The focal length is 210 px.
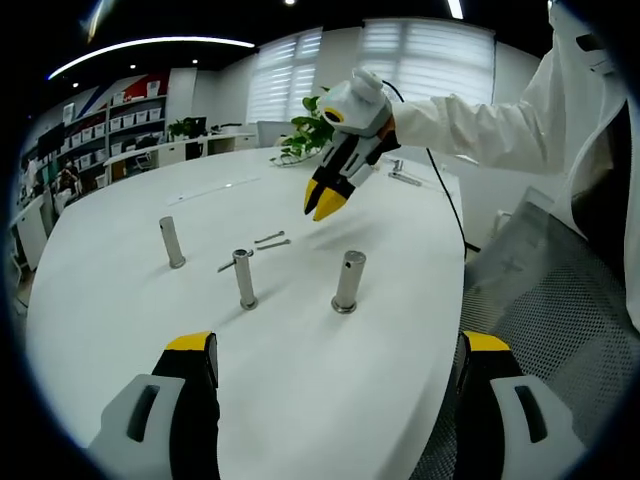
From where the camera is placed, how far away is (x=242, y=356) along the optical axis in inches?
5.89

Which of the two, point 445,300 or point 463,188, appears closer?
point 445,300

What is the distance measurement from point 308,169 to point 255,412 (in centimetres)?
75.7

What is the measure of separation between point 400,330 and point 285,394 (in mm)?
129

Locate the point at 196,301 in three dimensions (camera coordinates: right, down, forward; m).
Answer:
(-0.146, 0.062, 0.186)

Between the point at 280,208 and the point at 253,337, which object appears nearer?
the point at 253,337

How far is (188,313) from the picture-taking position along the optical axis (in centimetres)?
17.1

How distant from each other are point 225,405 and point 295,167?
2.530 feet

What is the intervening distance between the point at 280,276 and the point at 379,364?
0.15m

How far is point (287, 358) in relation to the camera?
157 mm

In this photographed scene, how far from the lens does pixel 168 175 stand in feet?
1.91

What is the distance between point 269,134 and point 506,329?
1830mm

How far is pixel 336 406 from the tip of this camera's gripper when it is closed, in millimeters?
65

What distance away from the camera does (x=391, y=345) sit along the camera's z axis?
0.592 feet

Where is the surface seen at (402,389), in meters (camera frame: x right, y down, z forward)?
(0.058, 0.122, 0.140)

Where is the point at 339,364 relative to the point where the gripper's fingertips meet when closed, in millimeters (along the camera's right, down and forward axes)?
(2, 44, 44)

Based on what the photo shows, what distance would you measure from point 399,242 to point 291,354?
0.27 metres

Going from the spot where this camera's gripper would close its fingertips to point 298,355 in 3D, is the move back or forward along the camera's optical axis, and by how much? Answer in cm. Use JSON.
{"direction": "forward", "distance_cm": 4.6}

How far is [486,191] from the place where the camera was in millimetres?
1807

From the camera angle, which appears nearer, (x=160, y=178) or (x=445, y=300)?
(x=445, y=300)

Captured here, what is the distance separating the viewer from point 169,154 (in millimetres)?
1882

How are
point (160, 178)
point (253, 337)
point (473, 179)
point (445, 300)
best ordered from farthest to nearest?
point (473, 179), point (160, 178), point (445, 300), point (253, 337)

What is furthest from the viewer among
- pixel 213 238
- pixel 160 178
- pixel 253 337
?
pixel 160 178

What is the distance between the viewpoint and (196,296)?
0.19 metres

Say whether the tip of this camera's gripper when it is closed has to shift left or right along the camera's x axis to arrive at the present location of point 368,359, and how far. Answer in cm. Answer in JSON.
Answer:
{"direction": "right", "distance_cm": 2.8}

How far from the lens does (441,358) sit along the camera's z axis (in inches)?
6.61

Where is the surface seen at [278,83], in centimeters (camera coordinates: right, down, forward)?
(-92.2, -270.0, 272.3)
